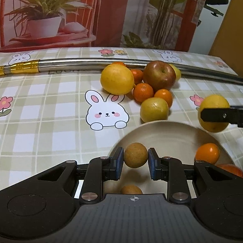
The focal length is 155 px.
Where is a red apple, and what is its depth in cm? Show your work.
Location: (159, 75)
Opposite edges: (147, 63), (172, 86)
Size in pixels = sqrt((172 - 147)**2 + (86 - 63)**2) = 34 px
Real size ~ 6.3 cm
Depth = focal length * real size / size in pixels = 155 * 6.3 / 34 = 28.7 cm
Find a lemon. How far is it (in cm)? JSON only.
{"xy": [215, 101], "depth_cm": 19.7}
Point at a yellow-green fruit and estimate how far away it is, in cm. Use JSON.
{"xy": [153, 110], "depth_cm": 23.1}
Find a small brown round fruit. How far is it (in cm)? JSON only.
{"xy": [136, 154], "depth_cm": 14.6}
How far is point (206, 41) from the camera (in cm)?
101.6
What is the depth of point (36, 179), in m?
0.064
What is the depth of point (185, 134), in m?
0.234
